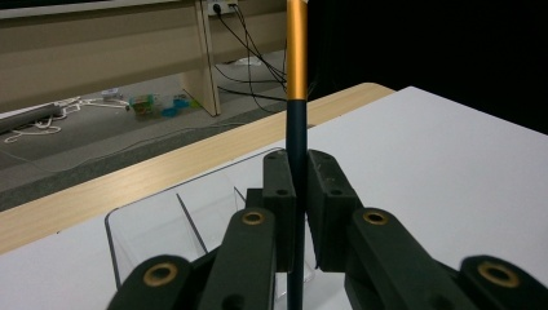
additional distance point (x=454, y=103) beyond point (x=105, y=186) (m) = 0.12
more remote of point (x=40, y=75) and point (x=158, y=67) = point (x=158, y=67)
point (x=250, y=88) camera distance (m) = 2.17
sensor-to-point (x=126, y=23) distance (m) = 1.30
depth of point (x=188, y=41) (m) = 1.50
